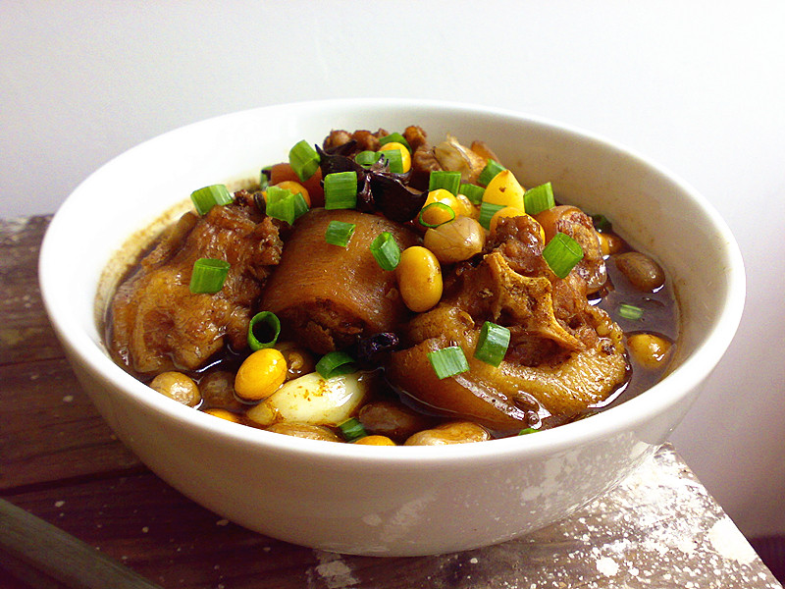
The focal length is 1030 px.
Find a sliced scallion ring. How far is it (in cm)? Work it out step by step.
Position in the image: (562, 254)
Endpoints: (560, 277), (564, 234)
Apparent span = √((564 - 560)² + (277 - 234)²) = 43 px
Actual span ≈ 1.2 cm
Distance = focal length × actual span / apparent span = 1030 × 1.2 / 43 = 28.7 cm
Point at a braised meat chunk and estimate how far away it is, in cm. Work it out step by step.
Position in the image: (536, 351)
Endpoints: (391, 355), (622, 334)
Apparent span = √((622 - 391)² + (355 - 334)²) = 232 px
Actual span ≈ 6.2 cm
Distance = focal length × actual span / apparent span = 1030 × 6.2 / 232 = 27.5 cm
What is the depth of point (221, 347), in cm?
28.7
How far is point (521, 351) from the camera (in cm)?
27.3
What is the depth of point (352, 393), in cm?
27.5
